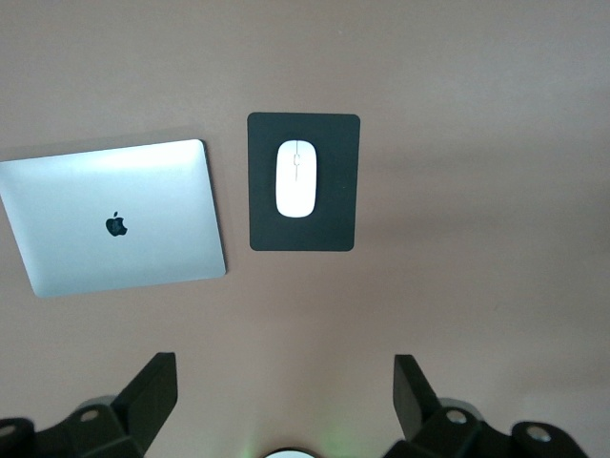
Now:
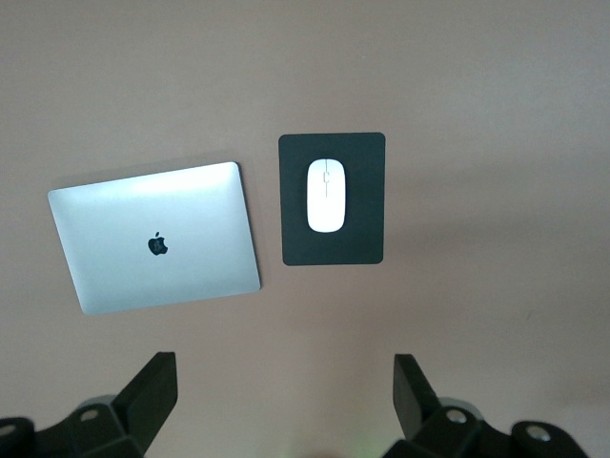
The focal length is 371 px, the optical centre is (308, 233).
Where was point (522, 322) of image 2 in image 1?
[490, 313]
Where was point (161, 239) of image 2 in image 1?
[120, 220]
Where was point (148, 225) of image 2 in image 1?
[105, 204]
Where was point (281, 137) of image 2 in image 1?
[250, 115]
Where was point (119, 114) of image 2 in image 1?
[72, 81]
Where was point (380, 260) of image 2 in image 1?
[351, 247]
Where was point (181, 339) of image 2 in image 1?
[142, 323]
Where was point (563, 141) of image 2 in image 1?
[541, 132]
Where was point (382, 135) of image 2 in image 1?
[357, 117]
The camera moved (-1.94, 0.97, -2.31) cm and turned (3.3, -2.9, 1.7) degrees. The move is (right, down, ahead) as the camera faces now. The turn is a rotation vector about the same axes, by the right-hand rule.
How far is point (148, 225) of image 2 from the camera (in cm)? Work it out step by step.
Same point in image 1: (105, 204)
Lens distortion: small
Without the rotation = (105, 204) rotated by (-3.3, 2.9, -1.7) degrees = (129, 231)
Disparity in x = 129 - 148 = -19 px
Pixels from centre = 129 - 308 = -179 px
Depth = (focal length * move right - pixels from centre * move ahead) / disparity = (371 * (-1.94) - (-179) * (-2.31)) / (-19) = (-719.74 - 413.49) / (-19) = -1133.23 / (-19) = 59.6 cm
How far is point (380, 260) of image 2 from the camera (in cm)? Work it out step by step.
Same point in image 1: (351, 247)
Lens distortion: small
Without the rotation = (351, 247) rotated by (-3.3, 2.9, -1.7) degrees = (371, 267)
Disparity in x = 371 - 380 = -9 px, too small to triangulate
Depth ≈ 61.0 cm
